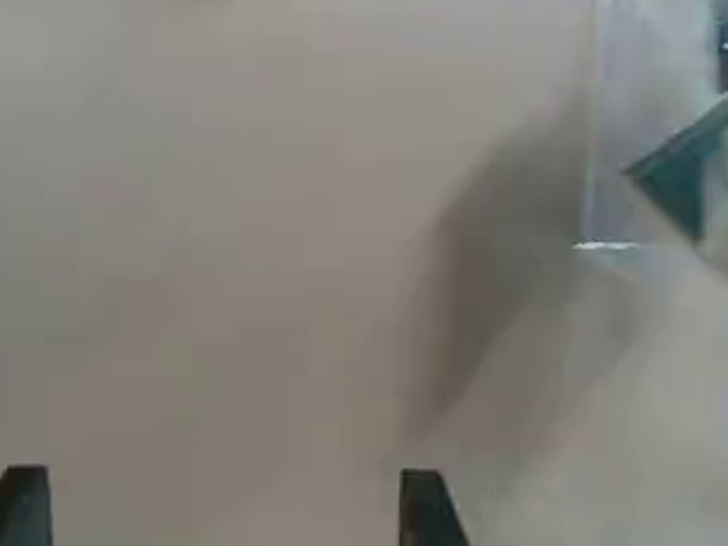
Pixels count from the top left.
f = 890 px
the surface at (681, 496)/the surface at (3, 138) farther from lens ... The surface at (681, 496)
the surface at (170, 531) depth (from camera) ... 49.4 cm
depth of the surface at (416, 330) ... 68.6 cm
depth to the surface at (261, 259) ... 55.1 cm
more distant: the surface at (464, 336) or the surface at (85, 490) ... The surface at (464, 336)
